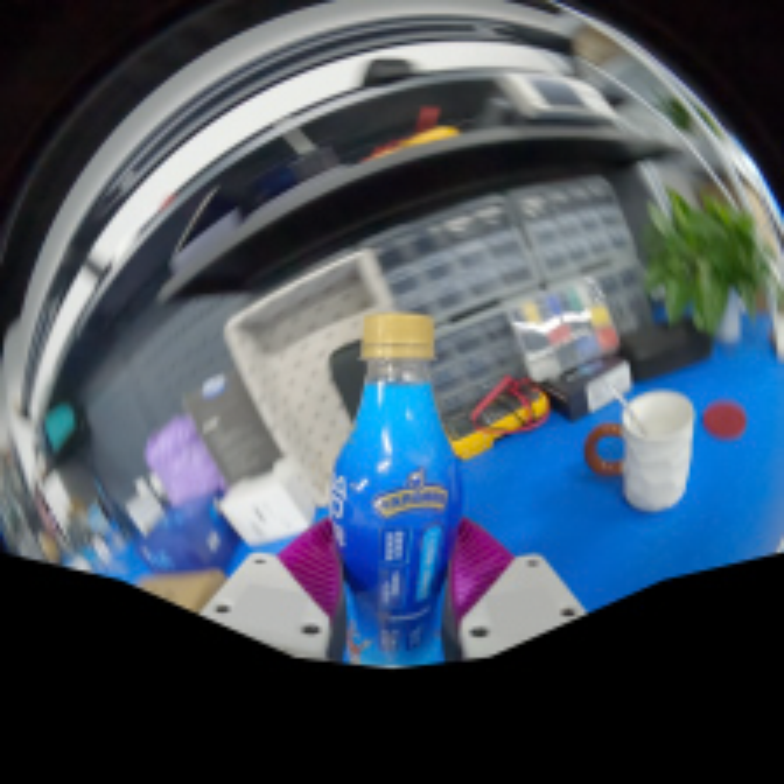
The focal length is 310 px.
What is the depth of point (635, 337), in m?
0.41
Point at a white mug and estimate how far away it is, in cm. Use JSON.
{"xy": [642, 474], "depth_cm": 19.6}
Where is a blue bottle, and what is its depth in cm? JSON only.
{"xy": [397, 509], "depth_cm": 9.5}
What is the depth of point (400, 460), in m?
0.10
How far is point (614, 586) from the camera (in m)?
0.16
